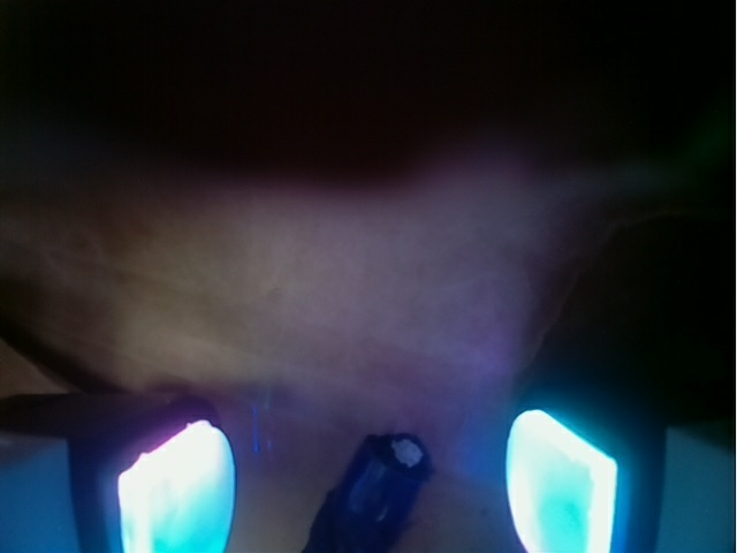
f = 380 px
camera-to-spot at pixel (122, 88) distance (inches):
3
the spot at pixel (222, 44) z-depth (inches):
3
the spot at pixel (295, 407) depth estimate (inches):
3
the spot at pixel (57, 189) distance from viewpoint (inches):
4
